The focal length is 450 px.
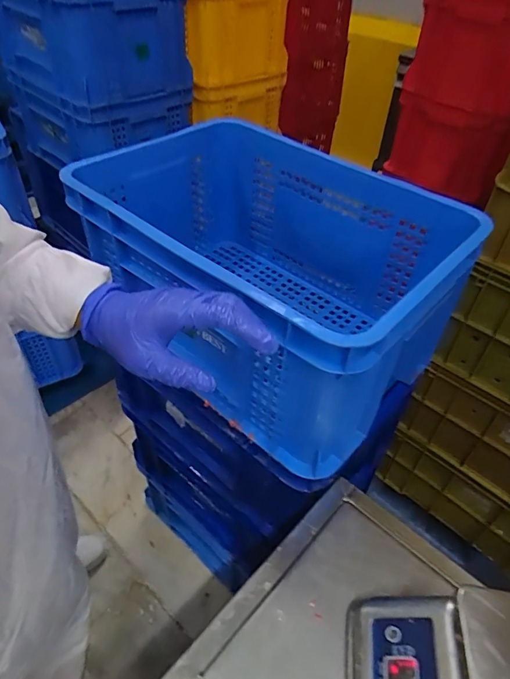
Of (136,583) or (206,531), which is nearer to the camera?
(206,531)

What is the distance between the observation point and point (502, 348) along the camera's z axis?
0.775 m

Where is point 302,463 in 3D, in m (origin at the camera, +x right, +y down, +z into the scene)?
(0.063, 0.163, 0.585)

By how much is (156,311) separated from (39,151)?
4.208 feet

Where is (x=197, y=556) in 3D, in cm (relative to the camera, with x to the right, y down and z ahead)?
(-15.0, 57.0, 117.0)

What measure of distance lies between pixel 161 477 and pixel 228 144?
0.724 m

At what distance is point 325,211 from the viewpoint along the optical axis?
757 millimetres

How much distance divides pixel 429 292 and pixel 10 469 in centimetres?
43.2

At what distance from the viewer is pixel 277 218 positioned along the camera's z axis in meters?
0.838

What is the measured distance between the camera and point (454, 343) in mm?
841

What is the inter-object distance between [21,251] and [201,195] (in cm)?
49.0

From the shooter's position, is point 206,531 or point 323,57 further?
point 323,57

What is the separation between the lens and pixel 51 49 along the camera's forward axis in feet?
3.541

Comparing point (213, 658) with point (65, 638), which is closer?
point (213, 658)

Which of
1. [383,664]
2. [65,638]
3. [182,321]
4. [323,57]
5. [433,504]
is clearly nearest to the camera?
[182,321]

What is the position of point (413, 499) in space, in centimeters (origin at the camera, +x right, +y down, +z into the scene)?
(41.1, 41.6, 115.8)

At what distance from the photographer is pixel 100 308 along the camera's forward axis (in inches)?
14.56

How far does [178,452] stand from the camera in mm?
854

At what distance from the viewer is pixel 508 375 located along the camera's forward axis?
0.793 meters

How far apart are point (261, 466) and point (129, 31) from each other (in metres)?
1.030

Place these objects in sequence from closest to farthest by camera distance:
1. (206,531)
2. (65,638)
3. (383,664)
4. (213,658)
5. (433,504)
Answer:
(383,664) < (213,658) < (65,638) < (206,531) < (433,504)

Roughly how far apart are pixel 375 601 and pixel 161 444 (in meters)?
0.543

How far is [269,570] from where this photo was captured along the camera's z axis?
513mm
